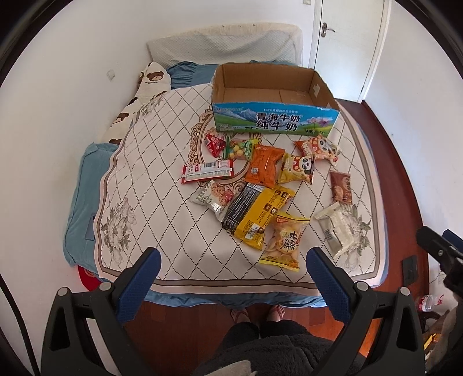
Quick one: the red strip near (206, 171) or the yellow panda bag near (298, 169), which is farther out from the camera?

That would be the red strip.

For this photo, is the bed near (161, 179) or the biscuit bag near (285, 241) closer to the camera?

The closer one is the biscuit bag.

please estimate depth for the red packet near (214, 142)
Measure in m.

About 0.453 meters.

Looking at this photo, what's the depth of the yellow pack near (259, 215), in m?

It's roughly 0.375 meters from the lens.

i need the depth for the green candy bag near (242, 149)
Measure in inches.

17.7 inches, roughly.

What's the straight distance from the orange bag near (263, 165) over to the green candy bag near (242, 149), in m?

Roughly 0.081 meters in a straight line.

